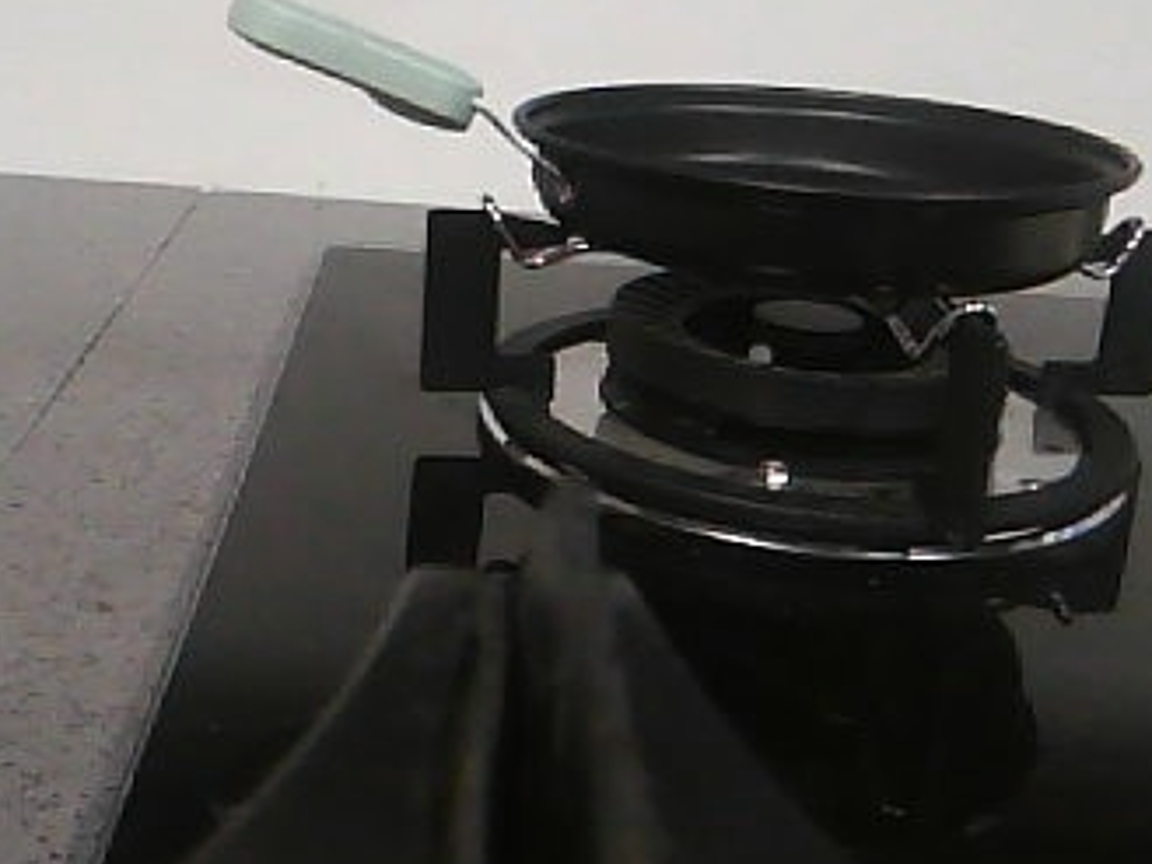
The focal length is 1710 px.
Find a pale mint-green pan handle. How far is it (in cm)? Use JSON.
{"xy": [411, 82], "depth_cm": 40.7}
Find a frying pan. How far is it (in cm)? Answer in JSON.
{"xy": [639, 183], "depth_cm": 39.9}
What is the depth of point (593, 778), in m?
0.093
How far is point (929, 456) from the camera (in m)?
0.423
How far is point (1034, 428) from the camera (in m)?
0.479
